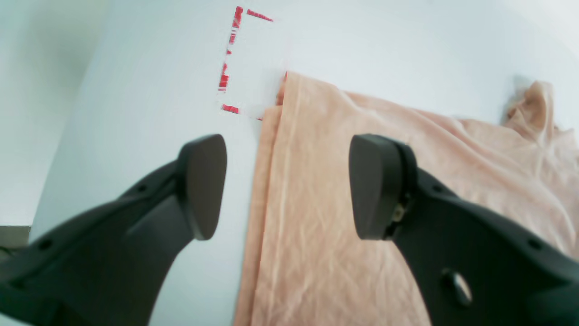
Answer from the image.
<question>From the camera's point of view, which is nearer: pixel (x=253, y=54) or pixel (x=251, y=268)?</question>
<answer>pixel (x=251, y=268)</answer>
<question>From the camera's point of view, which is nearer: pixel (x=501, y=171) or pixel (x=34, y=149)?</question>
<answer>pixel (x=34, y=149)</answer>
<question>From the camera's point of view, which is nearer: pixel (x=453, y=139) or pixel (x=262, y=310)?</question>
<answer>pixel (x=262, y=310)</answer>
